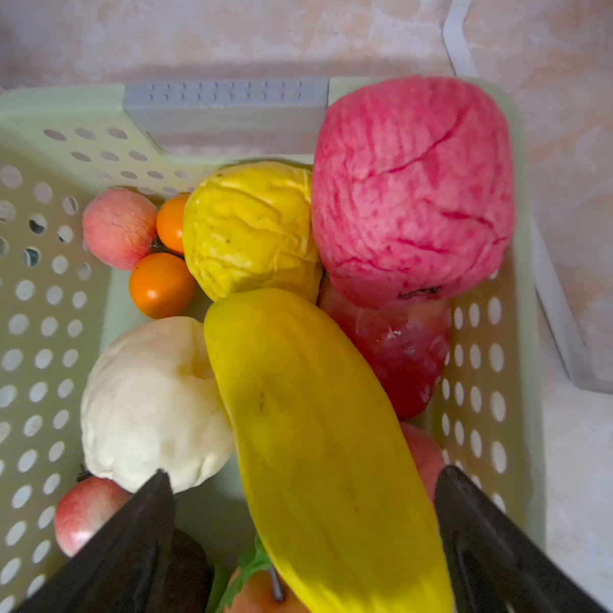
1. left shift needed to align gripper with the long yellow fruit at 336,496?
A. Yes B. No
B
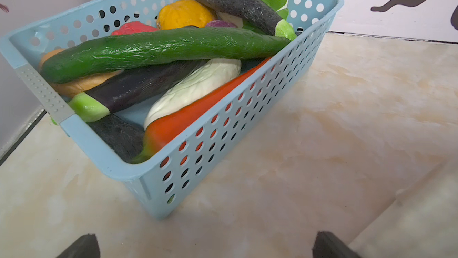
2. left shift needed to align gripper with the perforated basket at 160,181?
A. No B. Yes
B
